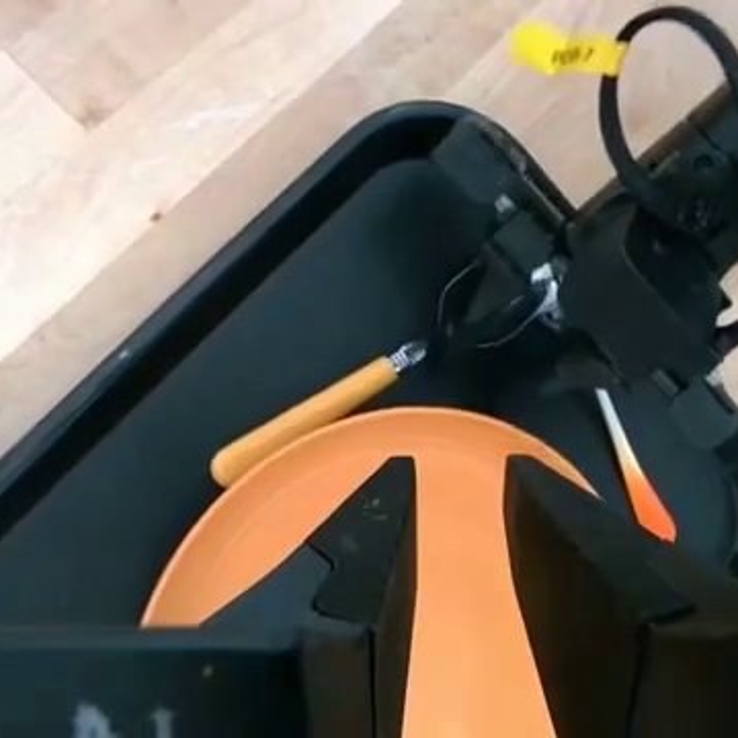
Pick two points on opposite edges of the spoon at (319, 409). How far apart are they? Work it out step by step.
Actual size ≈ 11.9 cm
Endpoints: (211, 474), (425, 348)
Size in the image = √((425 - 211)² + (474 - 348)²) = 248 px
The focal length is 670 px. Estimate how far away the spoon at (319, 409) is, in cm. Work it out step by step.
Distance = focal length × actual size / size in the image = 670 × 11.9 / 248 = 32.1 cm
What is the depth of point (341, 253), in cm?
32.6
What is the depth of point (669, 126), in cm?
40.2
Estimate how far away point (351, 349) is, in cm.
32.5
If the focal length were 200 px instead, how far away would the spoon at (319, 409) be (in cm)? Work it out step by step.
Distance = focal length × actual size / size in the image = 200 × 11.9 / 248 = 9.6 cm
